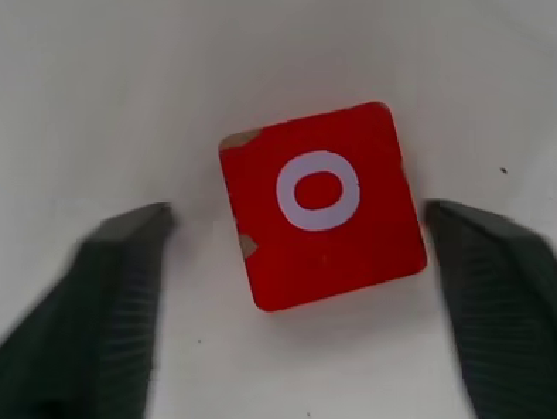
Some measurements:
Estimate the camera's range to pixel (178, 79). Give it in m.
0.108

For this image, is pixel (529, 190) less than 0.053 m away from the camera? Reply YES or NO.
NO.

At what distance from the camera does pixel (499, 266) appear, in m?
0.077

Quick sanity check: pixel (164, 203) more than 0.25 m out from the camera? Reply YES or NO.
NO.

